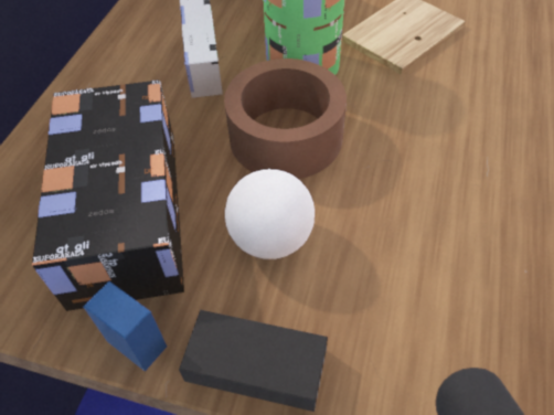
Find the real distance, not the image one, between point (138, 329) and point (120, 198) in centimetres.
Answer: Around 9.4 cm
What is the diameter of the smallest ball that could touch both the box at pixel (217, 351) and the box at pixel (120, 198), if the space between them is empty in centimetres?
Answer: Around 3.0 cm
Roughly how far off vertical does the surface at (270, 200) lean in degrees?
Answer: Around 70 degrees
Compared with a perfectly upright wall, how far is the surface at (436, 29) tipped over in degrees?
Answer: Around 90 degrees
